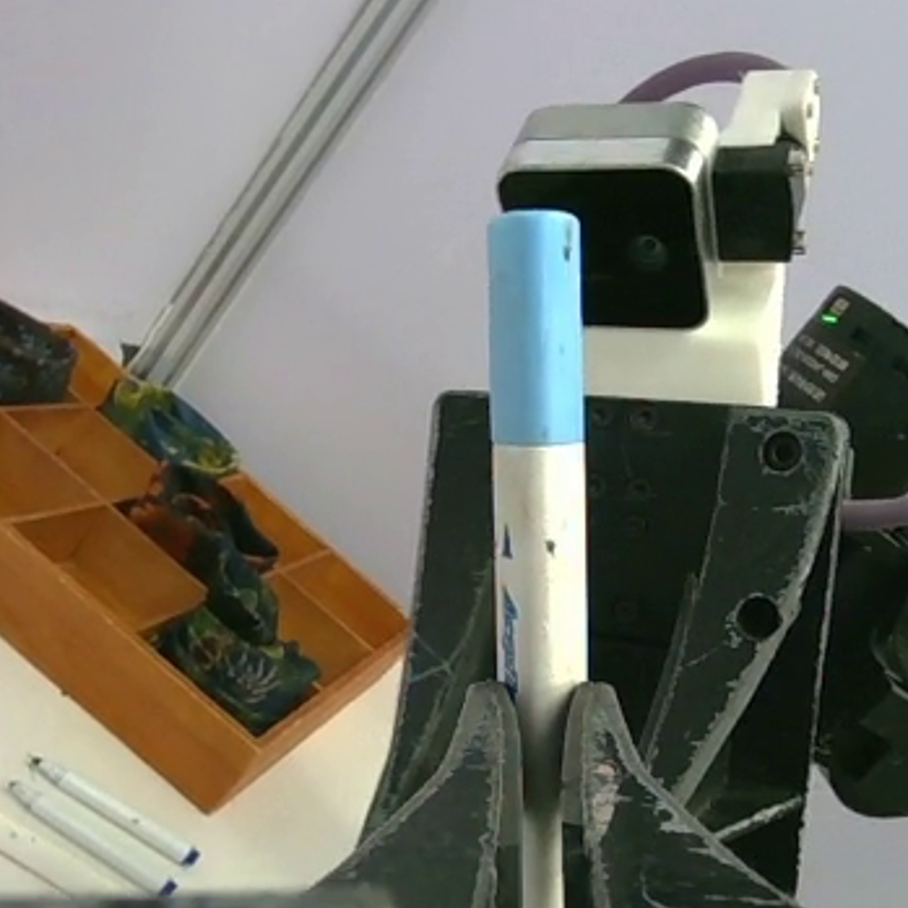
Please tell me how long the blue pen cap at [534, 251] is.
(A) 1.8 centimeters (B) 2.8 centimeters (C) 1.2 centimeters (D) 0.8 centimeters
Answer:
B
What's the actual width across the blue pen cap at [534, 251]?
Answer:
1.1 centimeters
